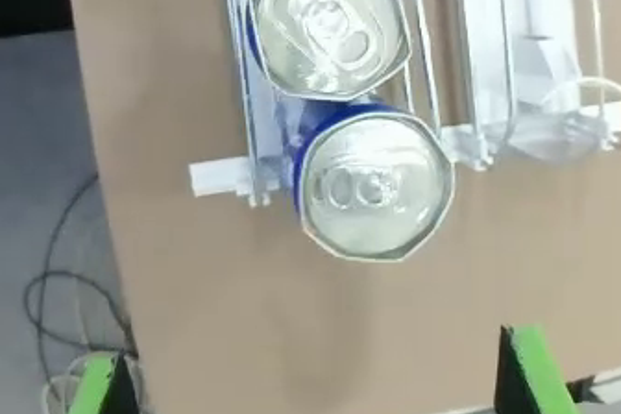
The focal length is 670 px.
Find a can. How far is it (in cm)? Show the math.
Location: (326, 17)
Edges: (246, 28), (404, 16)
Size in the image = sqrt((404 - 246)**2 + (28 - 16)**2) = 158 px
True size ~ 4.9 cm
Depth = focal length * true size / size in the image = 670 * 4.9 / 158 = 20.8 cm
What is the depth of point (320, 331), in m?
0.372
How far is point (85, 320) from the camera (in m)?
1.319
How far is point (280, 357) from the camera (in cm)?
37.3
